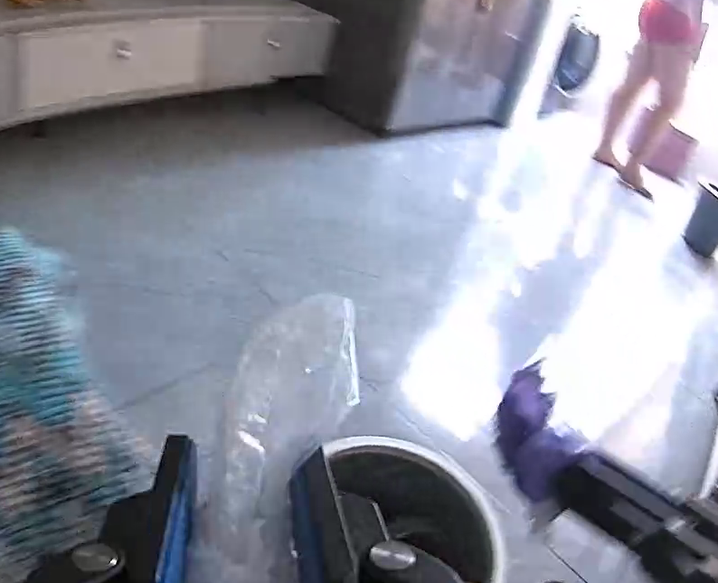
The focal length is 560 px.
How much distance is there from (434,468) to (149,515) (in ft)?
1.76

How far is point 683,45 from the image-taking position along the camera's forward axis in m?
2.10

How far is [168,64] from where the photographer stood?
149.1cm

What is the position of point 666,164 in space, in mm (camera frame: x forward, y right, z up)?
(3172, 2052, 816)

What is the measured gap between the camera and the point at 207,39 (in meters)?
1.54

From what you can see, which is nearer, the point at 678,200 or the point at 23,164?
the point at 23,164

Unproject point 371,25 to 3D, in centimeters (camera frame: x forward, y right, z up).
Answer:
(185.3, 7.9, 95.4)

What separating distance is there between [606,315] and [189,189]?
1.23 meters

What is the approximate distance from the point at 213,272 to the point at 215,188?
36.2cm

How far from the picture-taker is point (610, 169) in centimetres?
280.8

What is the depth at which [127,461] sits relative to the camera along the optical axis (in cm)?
25.7

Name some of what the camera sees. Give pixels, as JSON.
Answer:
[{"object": "clear plastic bag", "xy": [288, 421]}]

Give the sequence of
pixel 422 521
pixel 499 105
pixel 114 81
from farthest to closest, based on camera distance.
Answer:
pixel 499 105 > pixel 114 81 > pixel 422 521

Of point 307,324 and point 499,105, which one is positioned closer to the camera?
point 307,324

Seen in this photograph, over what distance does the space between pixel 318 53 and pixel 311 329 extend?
2.05 metres

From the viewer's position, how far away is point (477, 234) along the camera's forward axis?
1.65 meters

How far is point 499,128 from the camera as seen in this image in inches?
104.21

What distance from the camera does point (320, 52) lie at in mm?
1960
